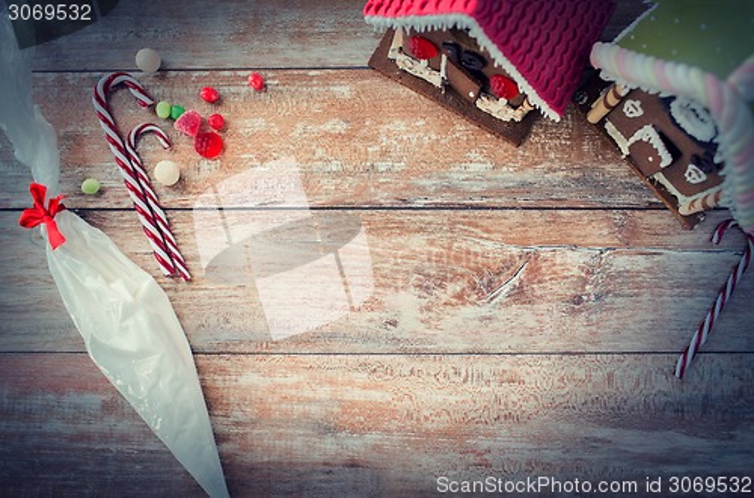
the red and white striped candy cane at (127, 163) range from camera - 739mm
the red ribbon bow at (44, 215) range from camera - 706mm
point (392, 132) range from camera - 750mm
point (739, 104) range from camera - 565mm
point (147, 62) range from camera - 737mm
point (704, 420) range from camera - 736mm
